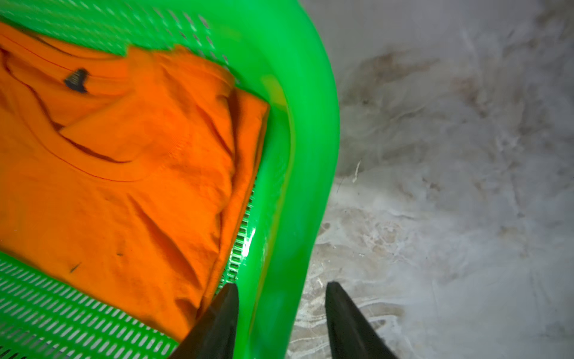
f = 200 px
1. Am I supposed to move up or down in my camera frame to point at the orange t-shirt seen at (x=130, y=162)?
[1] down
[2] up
[2]
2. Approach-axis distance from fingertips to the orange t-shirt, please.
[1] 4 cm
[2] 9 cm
[2]
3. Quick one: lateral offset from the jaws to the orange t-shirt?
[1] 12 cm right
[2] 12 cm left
[2]
